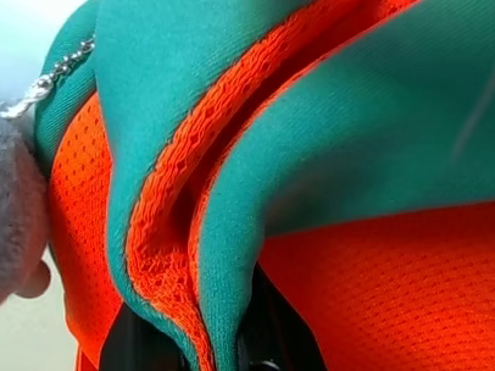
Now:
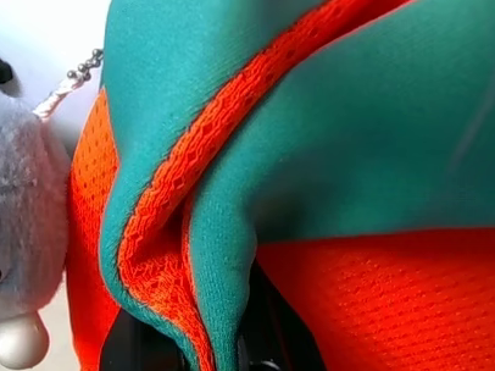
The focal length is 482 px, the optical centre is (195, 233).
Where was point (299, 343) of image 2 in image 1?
on the gripper
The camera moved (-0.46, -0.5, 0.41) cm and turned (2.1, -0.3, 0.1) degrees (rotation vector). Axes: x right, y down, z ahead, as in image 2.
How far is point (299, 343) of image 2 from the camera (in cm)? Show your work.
Same point in image 1: it moves with the camera, so can't triangulate
Depth: about 8.8 cm
